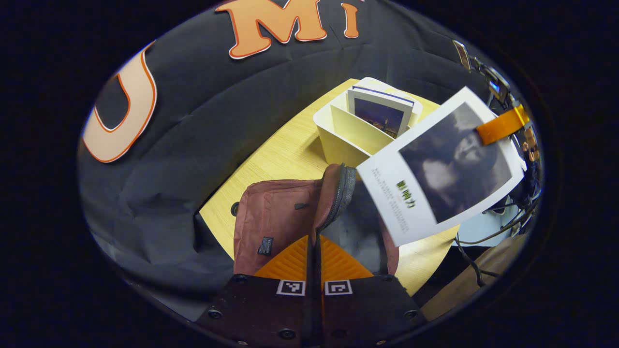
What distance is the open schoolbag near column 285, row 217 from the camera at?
Its depth is about 322 millimeters.
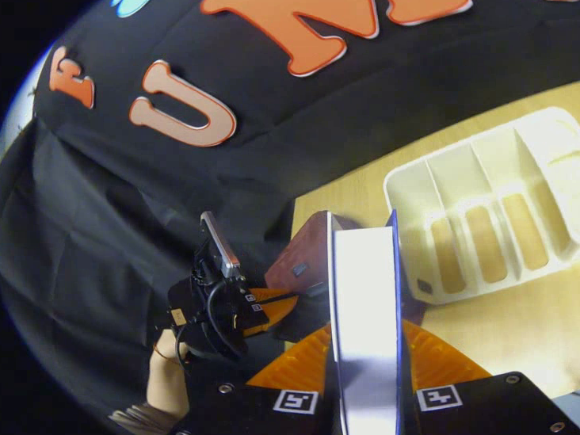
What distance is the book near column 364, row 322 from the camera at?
Its depth is about 118 millimeters.
